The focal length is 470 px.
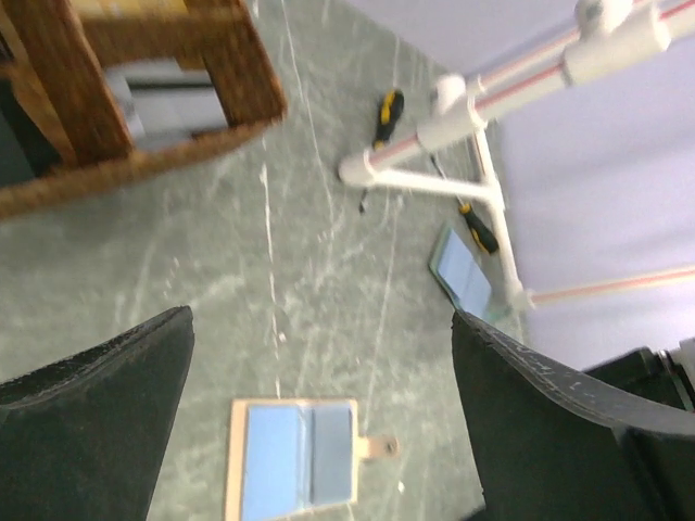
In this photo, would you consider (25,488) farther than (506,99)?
No

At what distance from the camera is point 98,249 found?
0.349 metres

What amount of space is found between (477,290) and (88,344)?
1.873 ft

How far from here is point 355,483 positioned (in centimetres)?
49.5

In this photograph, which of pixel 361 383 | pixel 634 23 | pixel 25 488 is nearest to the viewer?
pixel 25 488

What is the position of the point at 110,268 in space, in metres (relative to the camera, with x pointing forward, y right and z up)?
(0.352, -0.180, -0.006)

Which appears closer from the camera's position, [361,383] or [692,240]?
[361,383]

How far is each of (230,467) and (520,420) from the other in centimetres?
36.0

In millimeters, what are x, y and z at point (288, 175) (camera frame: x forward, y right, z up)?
(506, -64, 92)

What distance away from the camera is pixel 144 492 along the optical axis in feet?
0.371

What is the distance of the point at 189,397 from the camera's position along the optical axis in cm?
38.0

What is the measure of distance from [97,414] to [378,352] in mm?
486

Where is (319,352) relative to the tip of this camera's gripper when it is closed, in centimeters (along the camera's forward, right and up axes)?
(34.4, -2.1, -7.8)

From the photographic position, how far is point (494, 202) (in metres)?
0.802

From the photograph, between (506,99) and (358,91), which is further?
(358,91)

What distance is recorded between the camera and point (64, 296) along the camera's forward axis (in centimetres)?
32.6

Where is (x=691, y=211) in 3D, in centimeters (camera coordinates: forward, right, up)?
(77.2, 56.4, 8.1)

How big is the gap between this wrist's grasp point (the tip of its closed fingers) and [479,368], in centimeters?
5.3

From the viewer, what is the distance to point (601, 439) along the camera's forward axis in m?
0.064

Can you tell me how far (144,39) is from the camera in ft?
1.174

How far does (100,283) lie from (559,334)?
82.3 centimetres

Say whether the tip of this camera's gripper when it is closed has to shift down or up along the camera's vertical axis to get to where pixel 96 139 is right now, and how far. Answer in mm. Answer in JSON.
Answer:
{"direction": "up", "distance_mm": 103}

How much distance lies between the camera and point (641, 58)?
0.340 meters

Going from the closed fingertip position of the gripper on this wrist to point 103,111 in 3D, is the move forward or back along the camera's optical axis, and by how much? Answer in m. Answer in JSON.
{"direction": "forward", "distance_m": 0.153}

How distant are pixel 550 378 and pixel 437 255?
0.604 meters

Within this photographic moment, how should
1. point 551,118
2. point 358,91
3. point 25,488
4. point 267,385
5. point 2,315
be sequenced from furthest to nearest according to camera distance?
1. point 551,118
2. point 358,91
3. point 267,385
4. point 2,315
5. point 25,488

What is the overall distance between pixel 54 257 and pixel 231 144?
0.164 m
